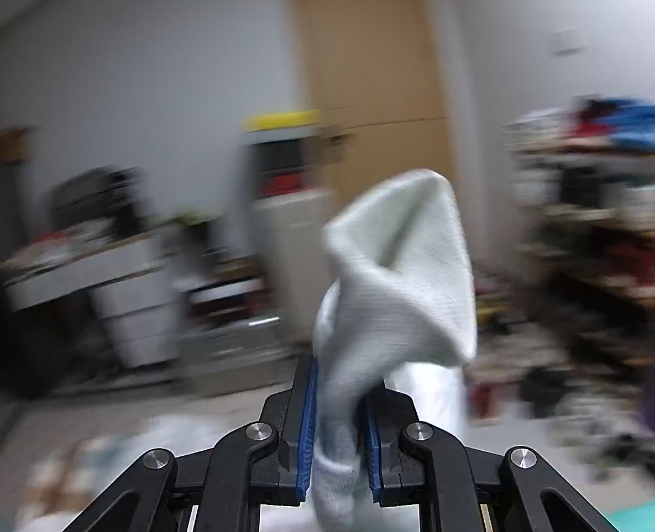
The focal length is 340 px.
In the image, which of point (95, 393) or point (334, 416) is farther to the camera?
point (95, 393)

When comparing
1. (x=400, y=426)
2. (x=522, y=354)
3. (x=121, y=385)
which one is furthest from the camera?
(x=121, y=385)

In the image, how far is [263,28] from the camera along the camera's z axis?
151.7 centimetres

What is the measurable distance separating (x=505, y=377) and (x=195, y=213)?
60.26 inches

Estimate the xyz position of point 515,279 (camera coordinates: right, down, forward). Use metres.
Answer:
(1.036, 0.069, 1.679)

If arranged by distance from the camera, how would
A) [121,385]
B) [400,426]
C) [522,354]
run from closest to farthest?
[400,426], [522,354], [121,385]

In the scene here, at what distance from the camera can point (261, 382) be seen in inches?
52.74

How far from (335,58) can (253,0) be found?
1.988 feet

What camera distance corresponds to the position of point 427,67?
1692 millimetres

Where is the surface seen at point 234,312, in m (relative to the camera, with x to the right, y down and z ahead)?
(-0.367, 0.182, 1.304)

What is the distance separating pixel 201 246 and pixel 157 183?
0.46 metres

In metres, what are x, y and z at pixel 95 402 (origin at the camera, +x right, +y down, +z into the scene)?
(-1.174, 0.672, 1.316)

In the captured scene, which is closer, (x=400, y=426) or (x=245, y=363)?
(x=400, y=426)

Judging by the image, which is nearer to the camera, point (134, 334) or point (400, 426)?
point (400, 426)

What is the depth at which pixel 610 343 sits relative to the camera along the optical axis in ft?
2.60

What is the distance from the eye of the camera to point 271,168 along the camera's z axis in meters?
1.38

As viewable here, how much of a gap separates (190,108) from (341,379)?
1893 millimetres

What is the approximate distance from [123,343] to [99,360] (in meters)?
0.30

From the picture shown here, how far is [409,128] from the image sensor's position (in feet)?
5.91

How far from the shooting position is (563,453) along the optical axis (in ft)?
2.16

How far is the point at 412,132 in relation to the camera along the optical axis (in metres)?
1.81

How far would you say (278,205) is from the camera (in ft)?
4.30

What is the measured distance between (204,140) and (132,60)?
27.66 inches
